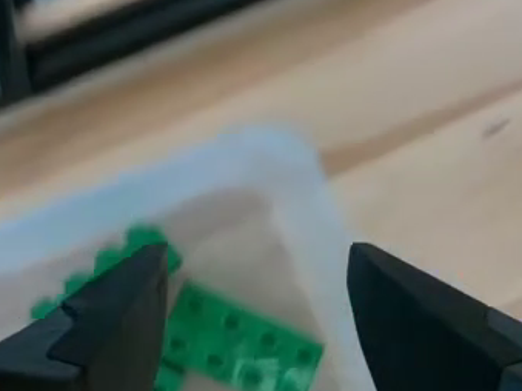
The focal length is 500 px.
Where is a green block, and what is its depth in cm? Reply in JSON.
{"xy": [242, 348], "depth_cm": 20.0}
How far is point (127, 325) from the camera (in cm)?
7.2
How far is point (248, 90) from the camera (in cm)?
24.7
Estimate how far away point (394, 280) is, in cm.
8.5
